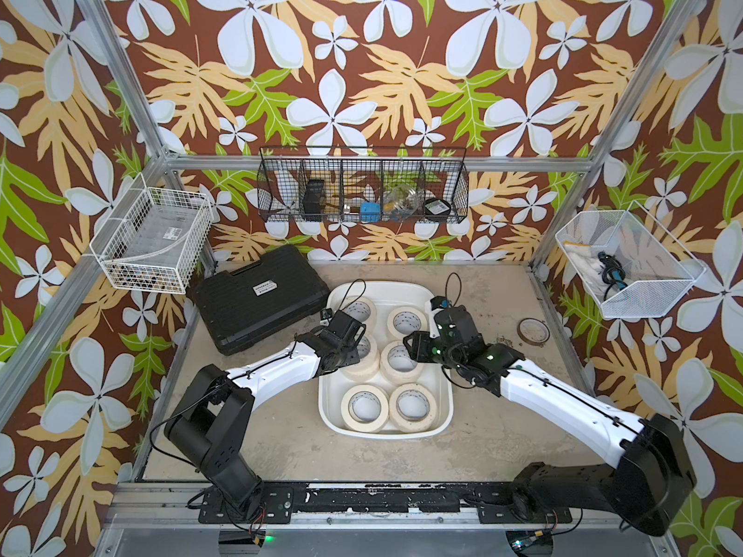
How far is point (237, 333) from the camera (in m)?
0.96
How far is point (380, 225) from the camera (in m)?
1.14
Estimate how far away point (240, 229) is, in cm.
116.5
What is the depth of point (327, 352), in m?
0.65
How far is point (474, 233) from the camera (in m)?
1.18
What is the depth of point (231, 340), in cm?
94.8
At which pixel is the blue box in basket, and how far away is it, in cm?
(370, 211), 96.9 cm
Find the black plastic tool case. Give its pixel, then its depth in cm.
(247, 303), 104.1 cm
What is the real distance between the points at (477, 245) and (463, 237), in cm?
6.6
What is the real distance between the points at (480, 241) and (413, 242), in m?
0.24
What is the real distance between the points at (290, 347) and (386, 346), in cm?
37.7
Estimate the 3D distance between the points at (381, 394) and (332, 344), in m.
0.23
